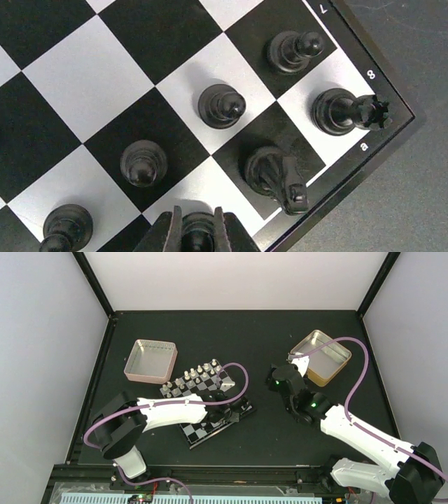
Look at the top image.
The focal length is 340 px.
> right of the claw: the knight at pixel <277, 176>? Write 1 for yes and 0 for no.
1
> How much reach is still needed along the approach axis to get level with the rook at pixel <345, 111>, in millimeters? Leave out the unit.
30
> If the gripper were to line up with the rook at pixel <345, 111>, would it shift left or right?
right
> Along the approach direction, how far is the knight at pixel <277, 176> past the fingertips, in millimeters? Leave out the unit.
13
